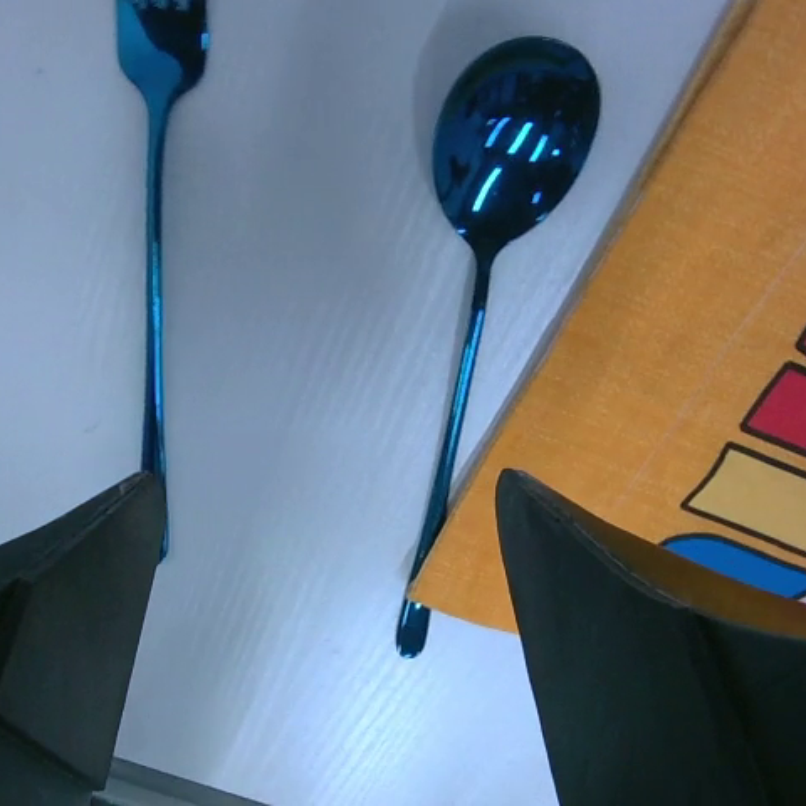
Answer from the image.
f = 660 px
If you cropped rows off the top of the photo one at a time, which of the blue fork at x=155, y=254 or the blue spoon at x=512, y=116 would disappear first?
the blue spoon
Would a robot that believes the blue fork at x=155, y=254 is further right than the blue spoon at x=512, y=116 in this view be mistaken?
yes
Looking through the camera, which side of the blue spoon at x=512, y=116 does the blue fork at x=155, y=254 not sit on, right or left?
right
